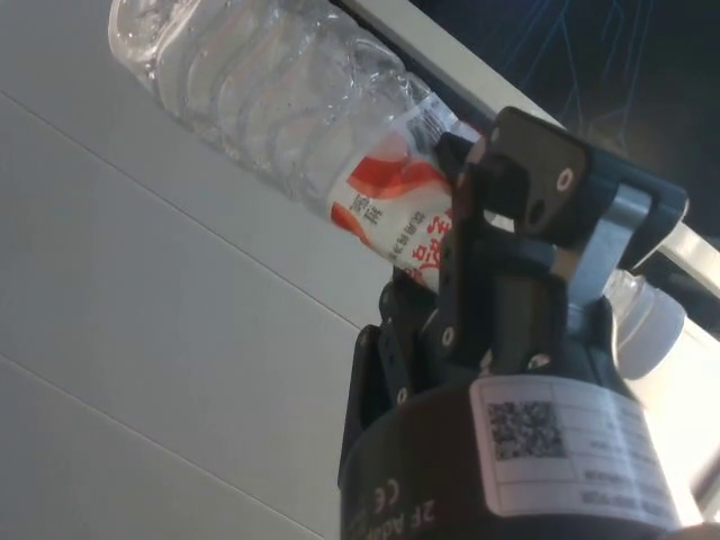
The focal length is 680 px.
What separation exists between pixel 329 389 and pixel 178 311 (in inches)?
13.00

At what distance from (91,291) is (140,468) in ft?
1.166

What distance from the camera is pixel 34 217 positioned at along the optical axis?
124.1 centimetres

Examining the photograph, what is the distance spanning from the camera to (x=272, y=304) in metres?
1.325

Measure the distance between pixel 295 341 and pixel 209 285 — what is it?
0.197 metres

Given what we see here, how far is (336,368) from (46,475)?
58.5 cm

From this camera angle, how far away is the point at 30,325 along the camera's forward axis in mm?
1270

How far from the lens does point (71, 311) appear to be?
50.22 inches

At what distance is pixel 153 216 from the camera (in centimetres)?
126.8

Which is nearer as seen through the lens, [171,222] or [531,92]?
[171,222]

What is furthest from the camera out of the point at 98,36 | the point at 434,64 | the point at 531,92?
the point at 531,92

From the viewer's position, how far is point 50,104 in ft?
3.974

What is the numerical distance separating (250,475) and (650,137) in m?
1.916

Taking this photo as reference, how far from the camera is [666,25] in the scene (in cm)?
246.5

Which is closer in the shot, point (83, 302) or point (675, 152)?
point (83, 302)

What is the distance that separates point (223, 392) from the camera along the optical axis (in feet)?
4.379

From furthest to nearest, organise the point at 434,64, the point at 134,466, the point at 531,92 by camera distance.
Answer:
the point at 531,92
the point at 434,64
the point at 134,466

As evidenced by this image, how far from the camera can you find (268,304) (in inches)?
52.10

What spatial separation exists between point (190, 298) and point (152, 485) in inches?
14.85

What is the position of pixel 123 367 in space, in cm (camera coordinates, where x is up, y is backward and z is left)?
(-16.1, -130.2, 45.2)

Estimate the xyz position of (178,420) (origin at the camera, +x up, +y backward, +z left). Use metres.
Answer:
(-0.267, -1.330, 0.356)

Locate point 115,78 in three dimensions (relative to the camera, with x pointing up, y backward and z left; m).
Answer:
(0.361, -1.219, 0.436)

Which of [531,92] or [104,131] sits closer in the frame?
[104,131]
